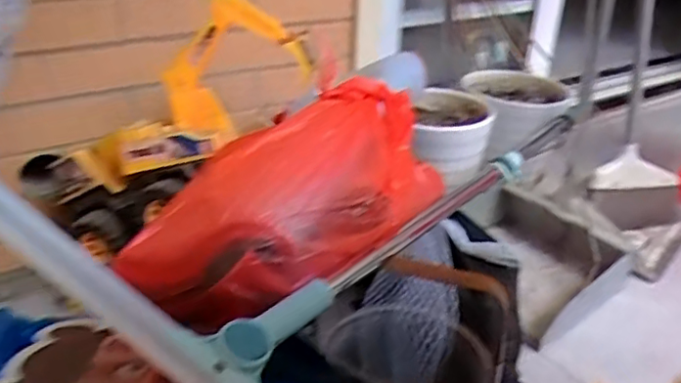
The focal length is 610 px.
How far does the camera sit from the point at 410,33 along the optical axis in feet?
4.240

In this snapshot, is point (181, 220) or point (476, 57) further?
point (476, 57)

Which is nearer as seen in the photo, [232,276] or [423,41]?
[232,276]

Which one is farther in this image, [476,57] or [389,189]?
[476,57]

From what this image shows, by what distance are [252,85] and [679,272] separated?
79.4cm

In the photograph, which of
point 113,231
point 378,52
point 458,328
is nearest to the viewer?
point 458,328

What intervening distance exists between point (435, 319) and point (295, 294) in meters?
0.278

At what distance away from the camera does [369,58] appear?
1155 mm

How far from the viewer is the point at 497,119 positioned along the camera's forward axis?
113.1 centimetres

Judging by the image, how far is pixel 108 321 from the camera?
40.0 centimetres

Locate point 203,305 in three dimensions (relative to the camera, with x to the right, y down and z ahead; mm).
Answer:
(-106, 88, 470)

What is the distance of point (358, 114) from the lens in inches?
26.49

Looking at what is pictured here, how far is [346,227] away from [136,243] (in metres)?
0.190

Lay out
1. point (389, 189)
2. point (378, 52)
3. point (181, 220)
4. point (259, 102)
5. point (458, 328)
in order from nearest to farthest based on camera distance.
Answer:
point (181, 220) < point (389, 189) < point (458, 328) < point (259, 102) < point (378, 52)

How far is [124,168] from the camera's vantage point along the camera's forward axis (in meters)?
0.772

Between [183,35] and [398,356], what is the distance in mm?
551

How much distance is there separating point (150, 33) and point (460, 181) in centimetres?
58.6

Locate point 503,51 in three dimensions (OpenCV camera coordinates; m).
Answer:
(0.400, -0.345, 1.491)

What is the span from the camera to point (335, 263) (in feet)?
1.756

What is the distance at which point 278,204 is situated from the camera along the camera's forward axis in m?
0.489

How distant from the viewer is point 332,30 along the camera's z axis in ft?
3.564

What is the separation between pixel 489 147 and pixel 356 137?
0.589 m

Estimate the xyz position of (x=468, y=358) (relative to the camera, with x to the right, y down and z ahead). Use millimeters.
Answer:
(144, 188, 683)
